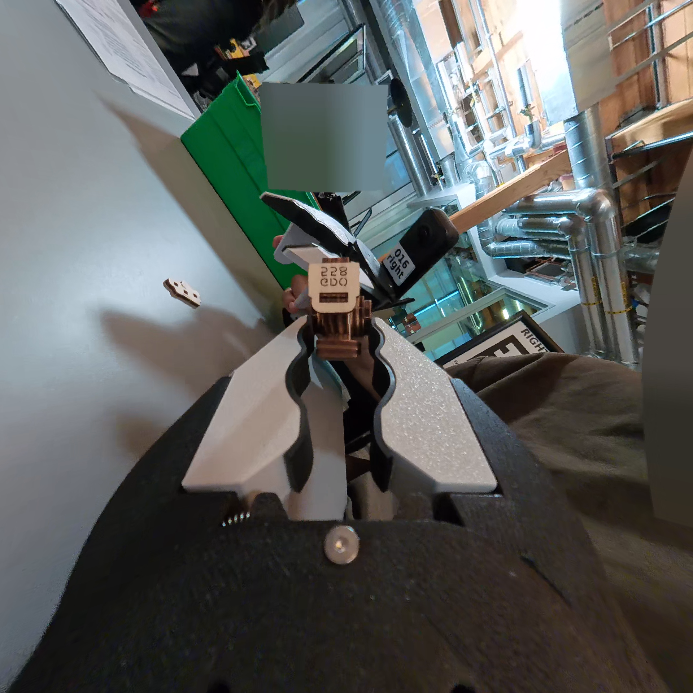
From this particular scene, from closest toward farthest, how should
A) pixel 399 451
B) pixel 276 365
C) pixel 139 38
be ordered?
pixel 399 451 → pixel 276 365 → pixel 139 38

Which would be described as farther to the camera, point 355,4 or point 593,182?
point 355,4

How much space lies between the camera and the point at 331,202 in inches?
61.66

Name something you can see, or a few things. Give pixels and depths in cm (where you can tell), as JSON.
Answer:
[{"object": "green bin", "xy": [232, 169], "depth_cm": 36.8}, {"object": "layered wooden model", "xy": [335, 318]}]

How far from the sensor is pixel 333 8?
4.877 metres

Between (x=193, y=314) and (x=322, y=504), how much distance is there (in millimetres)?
177

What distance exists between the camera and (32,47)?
0.625 ft

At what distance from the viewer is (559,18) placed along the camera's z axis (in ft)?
5.873

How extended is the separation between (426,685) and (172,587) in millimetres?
38

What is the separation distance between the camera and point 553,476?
0.227 metres

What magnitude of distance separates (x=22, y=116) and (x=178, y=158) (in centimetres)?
18.9

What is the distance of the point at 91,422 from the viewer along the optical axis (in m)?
0.112

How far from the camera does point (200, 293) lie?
22.6 cm

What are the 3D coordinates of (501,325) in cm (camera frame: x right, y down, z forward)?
(45.9, -6.4, 86.0)

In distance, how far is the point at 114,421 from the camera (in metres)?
0.120

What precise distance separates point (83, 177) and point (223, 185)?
23.1 cm

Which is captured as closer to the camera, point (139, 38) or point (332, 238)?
point (332, 238)

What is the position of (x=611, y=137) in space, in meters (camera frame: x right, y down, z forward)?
(2.087, -1.646, 2.293)
